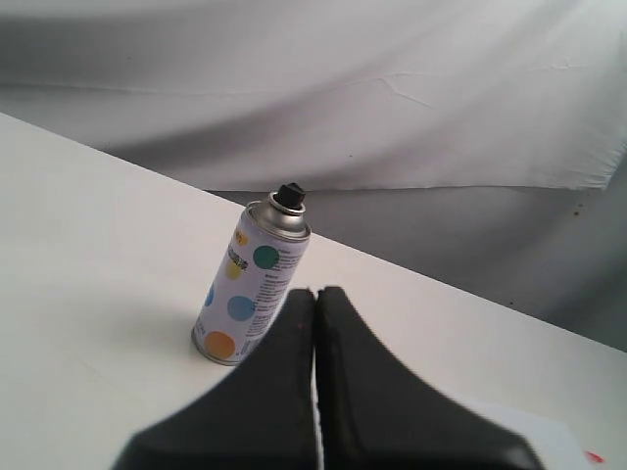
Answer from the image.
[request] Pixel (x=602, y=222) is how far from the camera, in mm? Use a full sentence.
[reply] The camera is separated from pixel (x=602, y=222) by 1047 mm.
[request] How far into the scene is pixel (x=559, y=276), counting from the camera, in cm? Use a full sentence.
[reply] In camera coordinates, pixel (x=559, y=276) has a depth of 110.3 cm.
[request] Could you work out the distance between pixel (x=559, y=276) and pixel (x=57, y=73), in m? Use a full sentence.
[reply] The distance from pixel (x=559, y=276) to pixel (x=57, y=73) is 1.110 m.
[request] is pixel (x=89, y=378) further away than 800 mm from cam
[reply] No.
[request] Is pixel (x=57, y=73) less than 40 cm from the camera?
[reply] No.
